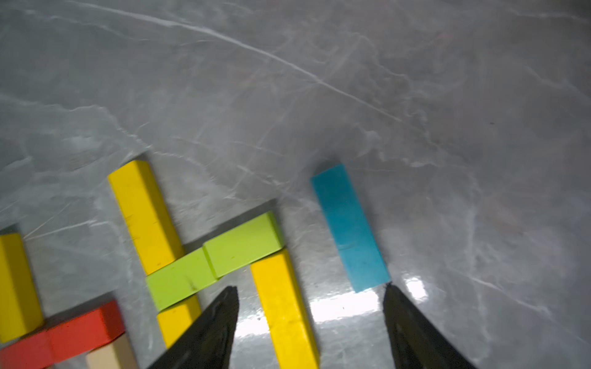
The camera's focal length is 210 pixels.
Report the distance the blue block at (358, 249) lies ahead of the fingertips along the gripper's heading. 0.057m
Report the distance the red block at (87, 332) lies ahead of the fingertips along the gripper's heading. 0.047m
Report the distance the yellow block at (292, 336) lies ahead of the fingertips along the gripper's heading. 0.033m
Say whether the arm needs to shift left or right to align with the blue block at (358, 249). right
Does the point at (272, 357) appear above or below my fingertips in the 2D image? below
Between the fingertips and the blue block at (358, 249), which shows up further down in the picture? the fingertips
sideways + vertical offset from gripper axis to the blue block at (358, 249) 0.041m to the right, 0.026m down
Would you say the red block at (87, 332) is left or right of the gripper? left
